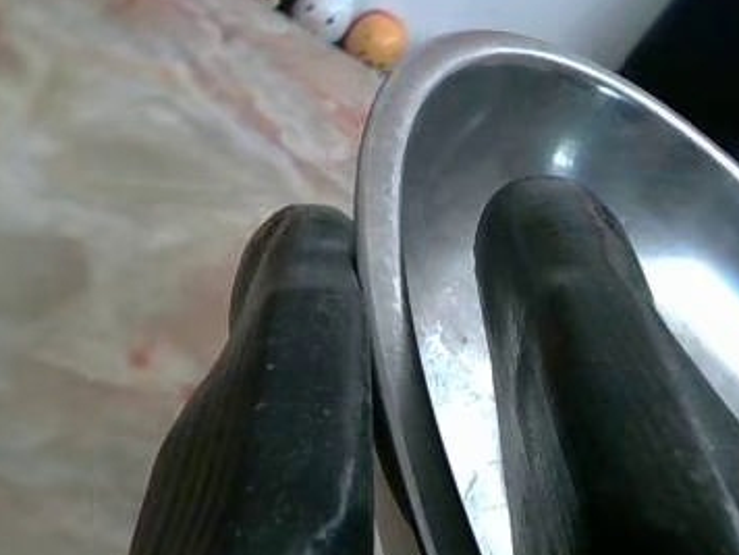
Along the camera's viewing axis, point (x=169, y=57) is twenty-two inches out.
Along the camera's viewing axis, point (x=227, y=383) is three inches out.
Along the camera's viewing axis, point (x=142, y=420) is eleven inches out.
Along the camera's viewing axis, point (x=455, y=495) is three inches out.
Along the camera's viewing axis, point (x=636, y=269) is three inches out.
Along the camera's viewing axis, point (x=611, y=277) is three inches out.
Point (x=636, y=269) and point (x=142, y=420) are nine inches apart.
